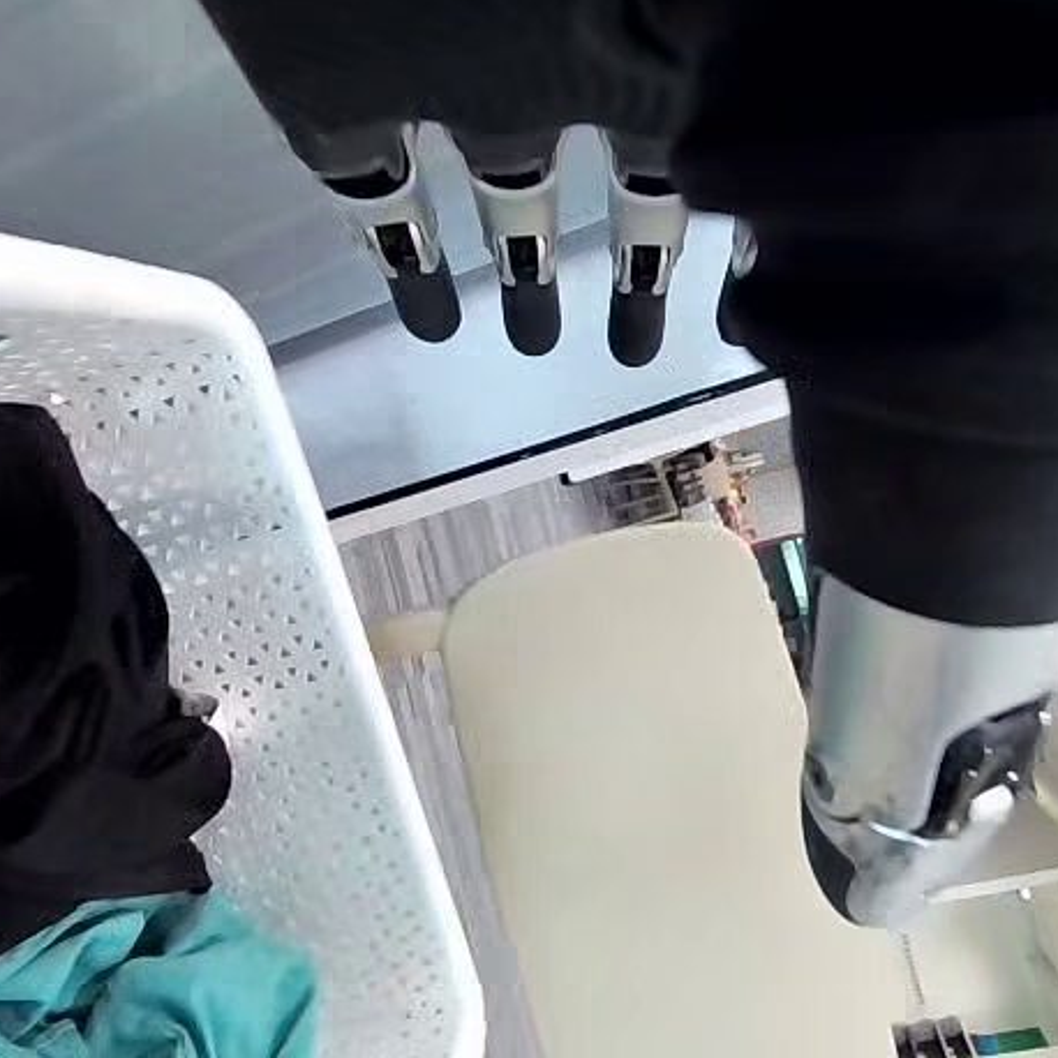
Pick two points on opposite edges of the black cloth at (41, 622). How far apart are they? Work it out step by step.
Real span ≈ 16.1 cm
Endpoints: (41, 412), (41, 927)
Span in the image = 927 - 412 = 515 px
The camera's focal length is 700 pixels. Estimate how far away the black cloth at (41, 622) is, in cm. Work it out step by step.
Depth = focal length * real span / span in the image = 700 * 16.1 / 515 = 21.9 cm
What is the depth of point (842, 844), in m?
0.091
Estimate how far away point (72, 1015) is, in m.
0.229
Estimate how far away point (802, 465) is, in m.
0.069
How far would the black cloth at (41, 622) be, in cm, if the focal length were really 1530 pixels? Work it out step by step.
Depth = focal length * real span / span in the image = 1530 * 16.1 / 515 = 47.8 cm
